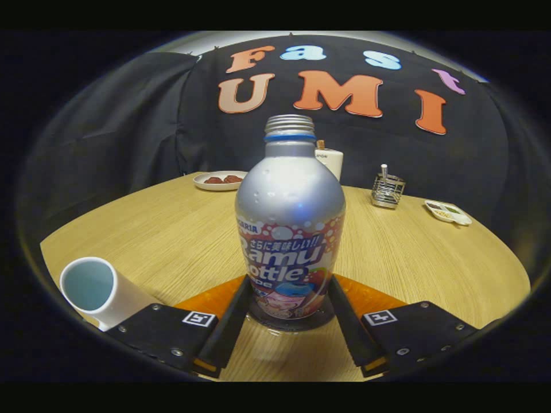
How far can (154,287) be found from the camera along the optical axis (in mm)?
165

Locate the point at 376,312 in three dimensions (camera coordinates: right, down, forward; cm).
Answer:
(5.2, 6.3, 6.9)

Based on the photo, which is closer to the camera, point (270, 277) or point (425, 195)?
point (270, 277)

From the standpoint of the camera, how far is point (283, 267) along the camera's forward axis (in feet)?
0.331

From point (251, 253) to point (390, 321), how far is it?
0.090m

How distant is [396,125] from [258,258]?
2.933ft

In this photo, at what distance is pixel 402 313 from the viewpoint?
0.061 metres

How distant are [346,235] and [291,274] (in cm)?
25.6

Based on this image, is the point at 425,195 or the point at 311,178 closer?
the point at 311,178

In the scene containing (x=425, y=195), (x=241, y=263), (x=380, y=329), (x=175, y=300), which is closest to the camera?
(x=380, y=329)

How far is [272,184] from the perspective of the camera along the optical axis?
3.64 inches

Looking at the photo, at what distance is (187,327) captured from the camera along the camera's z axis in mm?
59

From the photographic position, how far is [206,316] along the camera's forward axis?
0.073 meters

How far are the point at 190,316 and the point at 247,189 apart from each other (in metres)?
0.085

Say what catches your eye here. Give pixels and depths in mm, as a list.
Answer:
- bottle [290, 229]: 91 mm
- orange coaster [372, 298]: 92 mm

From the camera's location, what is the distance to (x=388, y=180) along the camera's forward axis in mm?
469

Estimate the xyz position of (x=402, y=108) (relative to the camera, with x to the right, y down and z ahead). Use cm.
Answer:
(58.0, -53.2, 57.8)

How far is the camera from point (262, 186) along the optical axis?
0.094m
